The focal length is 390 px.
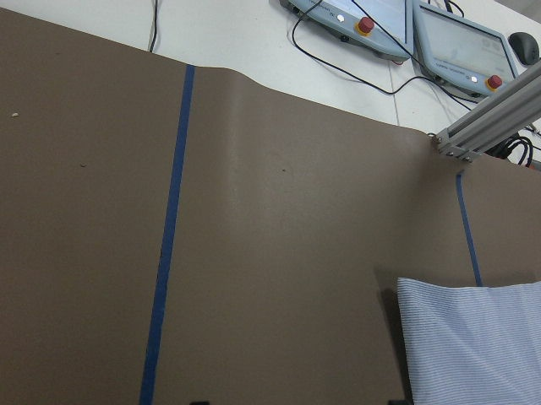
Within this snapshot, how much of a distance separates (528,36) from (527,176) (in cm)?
65.7

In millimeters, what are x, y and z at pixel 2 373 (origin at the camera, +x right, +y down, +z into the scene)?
(-195, 122, 283)

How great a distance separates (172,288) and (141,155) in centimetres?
13.7

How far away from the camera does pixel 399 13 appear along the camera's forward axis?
0.84 metres

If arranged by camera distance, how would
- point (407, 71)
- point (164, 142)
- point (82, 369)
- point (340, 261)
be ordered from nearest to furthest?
point (82, 369) → point (164, 142) → point (340, 261) → point (407, 71)

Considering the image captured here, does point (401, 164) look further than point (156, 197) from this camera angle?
Yes

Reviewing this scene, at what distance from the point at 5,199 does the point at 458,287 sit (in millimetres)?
498

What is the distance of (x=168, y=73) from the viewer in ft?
1.47

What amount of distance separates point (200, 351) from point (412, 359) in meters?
0.22

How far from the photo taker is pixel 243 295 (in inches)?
14.87

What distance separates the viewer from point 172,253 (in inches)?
14.43

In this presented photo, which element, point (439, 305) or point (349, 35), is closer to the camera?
point (439, 305)

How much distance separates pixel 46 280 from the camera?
1.041 ft

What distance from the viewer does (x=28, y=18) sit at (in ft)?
1.33

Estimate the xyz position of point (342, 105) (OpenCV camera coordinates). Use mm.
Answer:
(128, -177, 703)

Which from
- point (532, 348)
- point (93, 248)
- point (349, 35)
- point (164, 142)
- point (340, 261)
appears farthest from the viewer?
point (349, 35)

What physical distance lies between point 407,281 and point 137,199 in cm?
29.9

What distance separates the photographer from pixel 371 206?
48.8 centimetres

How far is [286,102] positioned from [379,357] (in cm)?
31.8

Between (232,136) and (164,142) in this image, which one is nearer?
(164,142)

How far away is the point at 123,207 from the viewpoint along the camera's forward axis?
366mm

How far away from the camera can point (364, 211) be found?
1.578ft

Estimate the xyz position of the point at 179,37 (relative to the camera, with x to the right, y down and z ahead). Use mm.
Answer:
(-143, -262, 615)
